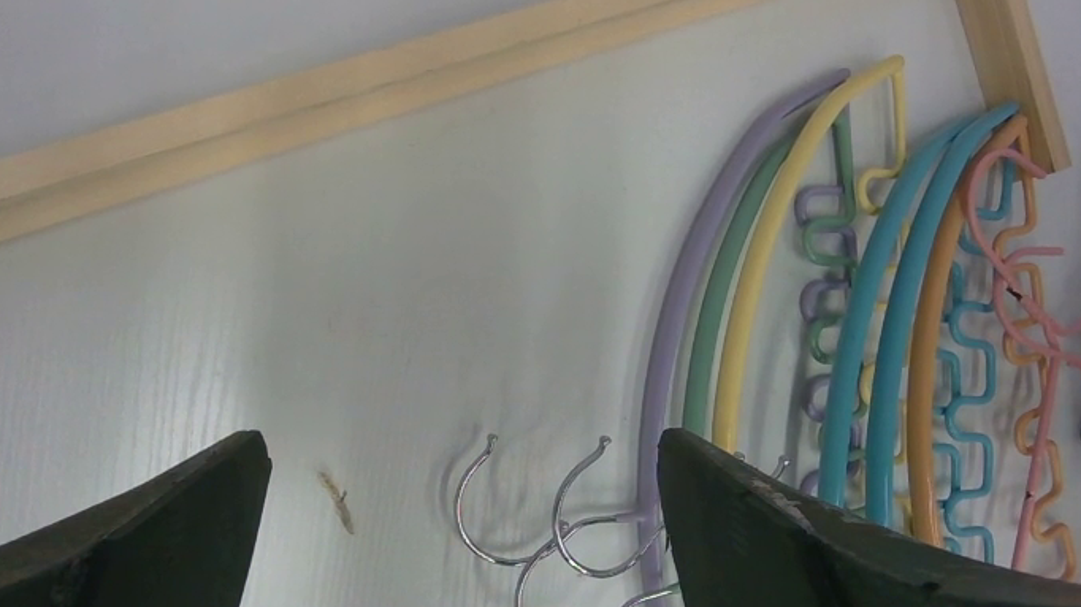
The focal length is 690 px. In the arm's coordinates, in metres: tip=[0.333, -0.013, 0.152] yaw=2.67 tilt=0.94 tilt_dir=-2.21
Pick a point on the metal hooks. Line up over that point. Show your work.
Metal hooks: at (558, 538)
Going straight down, the gripper lands at: (390, 414)
Offset right in the picture ≈ 0.075 m
Offset up in the picture ≈ -0.056 m
Picture right, in the arm's axes = (cos(yaw), sin(yaw)) = (cos(2.67), sin(2.67)) = (-0.891, 0.454)
Picture up, in the arm's axes = (-sin(yaw), cos(yaw)) = (-0.454, -0.891)
Move = offset right * picture right + offset up * picture up = 0.075 * (-0.891, 0.454) + (-0.056) * (-0.454, -0.891) = (-0.041, 0.084) m
Goal = tip + move = (0.333, -0.013) + (-0.041, 0.084) = (0.292, 0.071) m
Distance to move = sqrt((-0.041)^2 + 0.084^2) = 0.093 m
Already lined up (within 0.02 m)? 0.093 >= 0.02, so no
